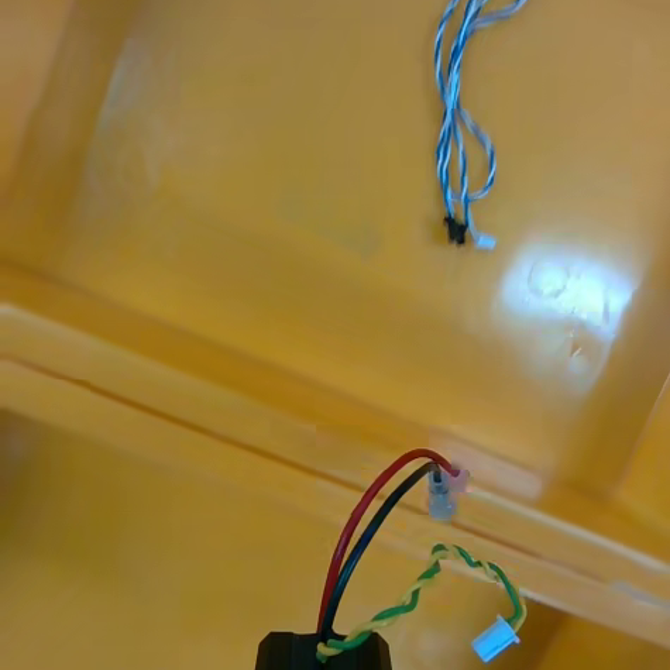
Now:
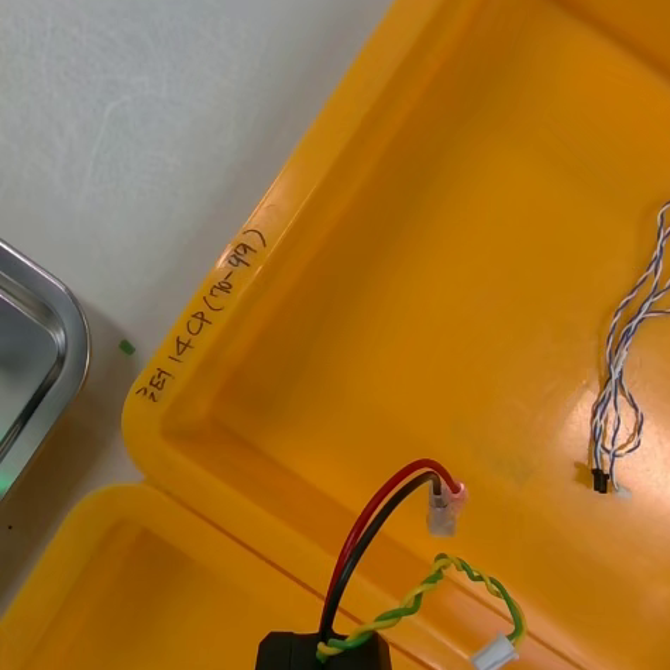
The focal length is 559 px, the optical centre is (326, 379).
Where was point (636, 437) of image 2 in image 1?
[489, 175]
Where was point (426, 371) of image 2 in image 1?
[232, 141]
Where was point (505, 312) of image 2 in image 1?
[310, 49]
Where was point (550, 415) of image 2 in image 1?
[387, 166]
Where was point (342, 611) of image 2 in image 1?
[148, 408]
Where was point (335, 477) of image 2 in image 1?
[154, 289]
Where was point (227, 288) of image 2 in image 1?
out of view
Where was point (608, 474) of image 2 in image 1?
[464, 224]
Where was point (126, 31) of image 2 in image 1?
out of view
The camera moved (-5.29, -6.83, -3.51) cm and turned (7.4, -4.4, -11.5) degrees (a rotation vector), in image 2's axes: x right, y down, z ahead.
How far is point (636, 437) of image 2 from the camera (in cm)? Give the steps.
Same point in image 1: (489, 175)
Lens distortion: small
Corrected for the turn = (489, 175) rotated by (-7.4, 4.4, 11.5) degrees = (560, 289)
Parallax in y = 289 - 437 = -148 px
Pixels from centre = 289 - 379 = -90 px
Depth = (focal length * move down - pixels from centre * move ahead) / parallax = (559 * (-6.83) - (-90) * (-3.51)) / (-148) = (-3817.97 - 315.9) / (-148) = -4133.87 / (-148) = 27.9 cm
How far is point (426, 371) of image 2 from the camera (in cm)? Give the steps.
Same point in image 1: (232, 141)
Lens distortion: small
Corrected for the turn = (232, 141) rotated by (-7.4, 4.4, 11.5) degrees = (318, 214)
Parallax in y = 214 - 371 = -157 px
Pixels from centre = 214 - 379 = -165 px
Depth = (focal length * move down - pixels from centre * move ahead) / parallax = (559 * (-6.83) - (-165) * (-3.51)) / (-157) = (-3817.97 - 579.15) / (-157) = -4397.12 / (-157) = 28.0 cm
